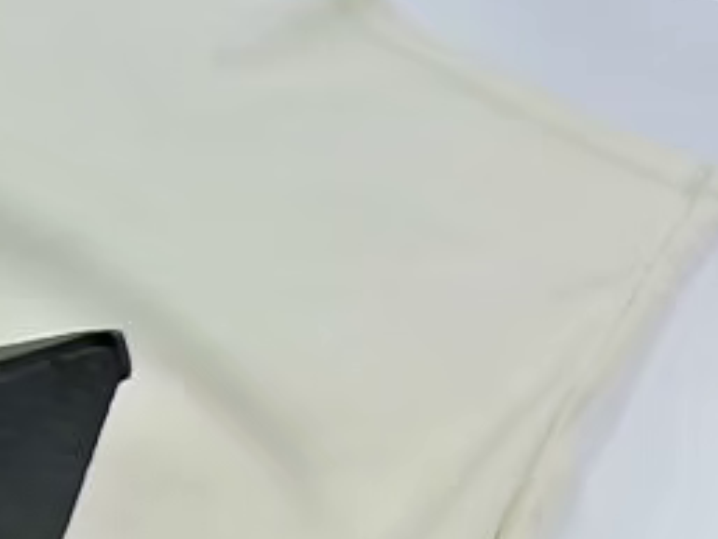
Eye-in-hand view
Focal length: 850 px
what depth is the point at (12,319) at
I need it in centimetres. 18.9 cm
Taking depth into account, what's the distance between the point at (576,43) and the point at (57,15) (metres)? 0.178 m
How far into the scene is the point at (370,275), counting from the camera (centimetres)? 21.3 cm
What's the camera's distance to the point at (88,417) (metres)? 0.100 m
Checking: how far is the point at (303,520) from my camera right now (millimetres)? 159 mm
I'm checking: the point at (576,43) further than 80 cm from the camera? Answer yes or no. no
